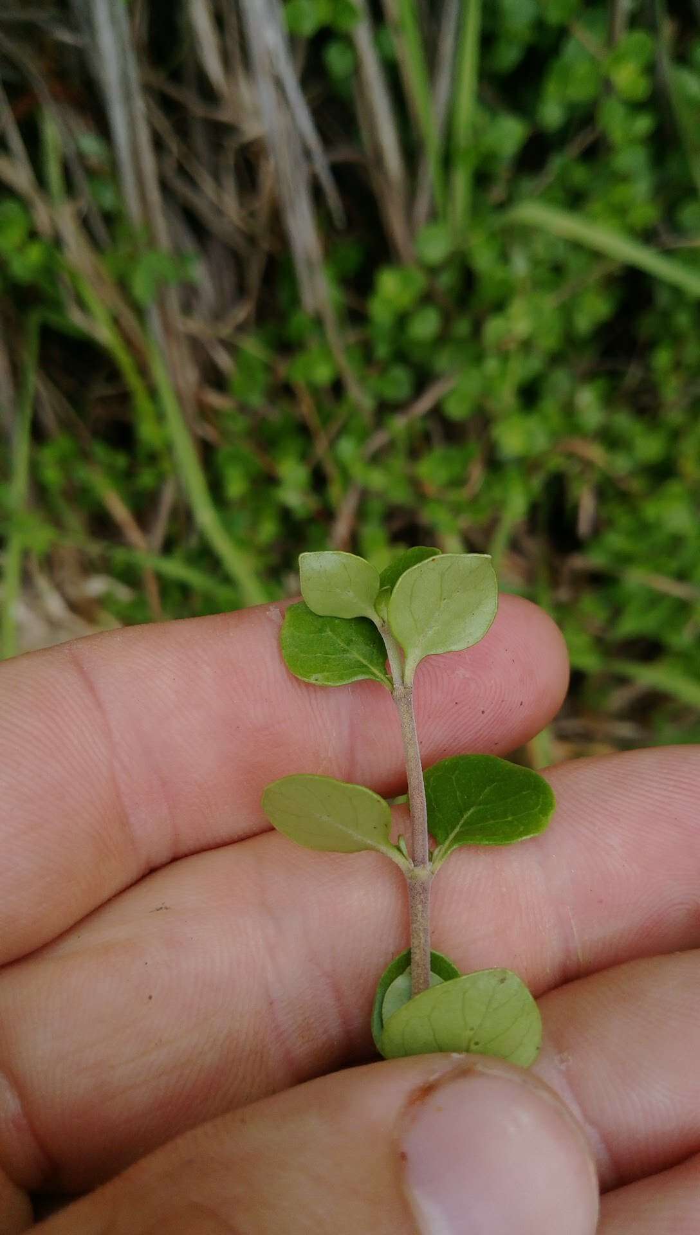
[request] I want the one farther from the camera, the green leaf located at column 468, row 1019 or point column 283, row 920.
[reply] point column 283, row 920
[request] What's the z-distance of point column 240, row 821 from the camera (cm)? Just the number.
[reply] 15.0
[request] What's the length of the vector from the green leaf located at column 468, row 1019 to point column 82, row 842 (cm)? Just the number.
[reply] 4.6
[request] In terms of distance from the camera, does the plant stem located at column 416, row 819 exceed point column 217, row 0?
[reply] nope
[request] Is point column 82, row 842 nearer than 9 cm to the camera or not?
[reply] nope
